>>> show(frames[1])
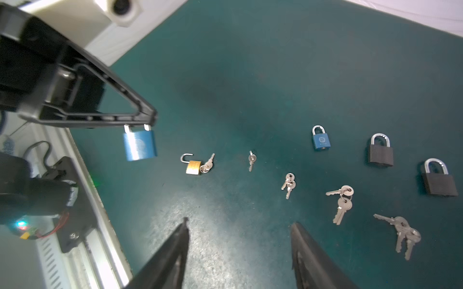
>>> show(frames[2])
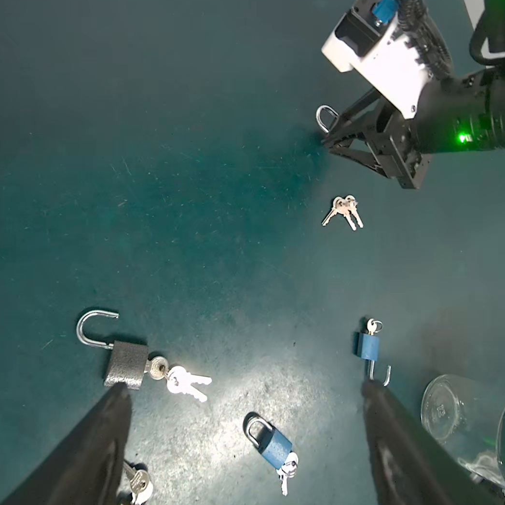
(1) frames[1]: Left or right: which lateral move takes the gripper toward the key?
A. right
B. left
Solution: A.
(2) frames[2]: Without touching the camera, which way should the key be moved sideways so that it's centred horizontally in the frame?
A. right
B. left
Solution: B.
